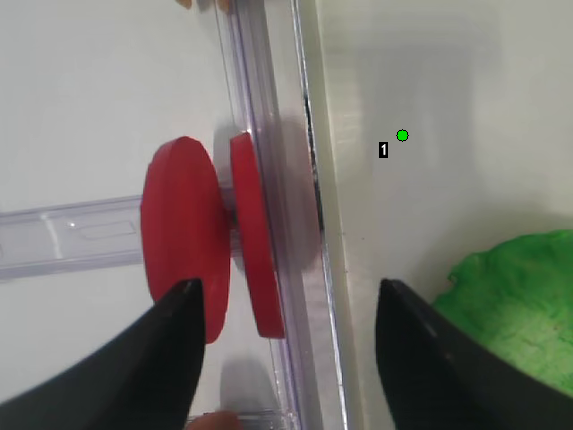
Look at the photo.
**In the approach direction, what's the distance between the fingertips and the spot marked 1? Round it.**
~10 cm

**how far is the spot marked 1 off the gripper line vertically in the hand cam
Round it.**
up: 2 cm

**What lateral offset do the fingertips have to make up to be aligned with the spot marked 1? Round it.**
right: 5 cm

